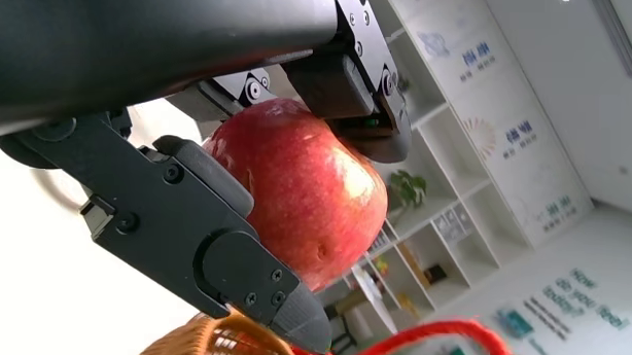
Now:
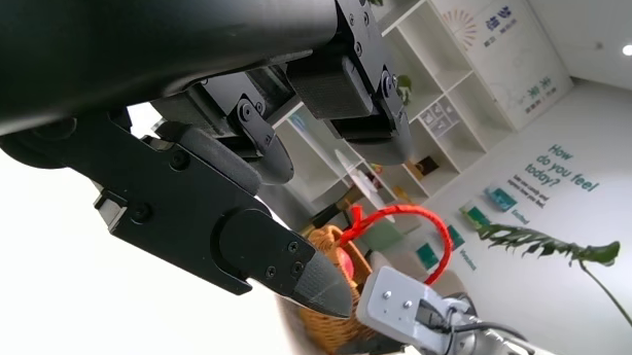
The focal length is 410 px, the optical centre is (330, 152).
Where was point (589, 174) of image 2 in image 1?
[615, 307]
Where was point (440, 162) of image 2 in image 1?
[449, 271]
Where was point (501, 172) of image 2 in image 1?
[516, 292]
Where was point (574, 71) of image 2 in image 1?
[595, 193]
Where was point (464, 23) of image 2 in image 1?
[484, 132]
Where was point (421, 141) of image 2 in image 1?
[431, 246]
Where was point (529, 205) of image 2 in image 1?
[549, 335]
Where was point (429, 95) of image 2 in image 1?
[444, 199]
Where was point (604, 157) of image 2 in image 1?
out of view
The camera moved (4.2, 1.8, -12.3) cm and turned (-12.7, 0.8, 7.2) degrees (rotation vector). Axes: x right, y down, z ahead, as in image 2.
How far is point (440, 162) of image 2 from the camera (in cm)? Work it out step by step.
Same point in image 1: (449, 271)
Lens distortion: small
With the camera's turn undone = (449, 271) rotated by (12.7, -0.8, -7.2) degrees = (447, 162)
Disparity in x = 447 - 440 = 7 px, too small to triangulate
Depth by eye: about 426.9 cm
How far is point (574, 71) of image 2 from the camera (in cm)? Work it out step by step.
Same point in image 1: (595, 193)
Lens distortion: small
With the camera's turn undone = (595, 193) rotated by (12.7, -0.8, -7.2) degrees = (587, 69)
Disparity in x = 587 - 574 = 13 px
Pixels from centre = 587 - 330 = 257 px
Depth = (focal length * move right - pixels from centre * move ahead) / disparity = (410 * 4.2 - 257 * (-12.3)) / 13 = (1722 - (-3161.1)) / 13 = 4883.1 / 13 = 375.6 cm
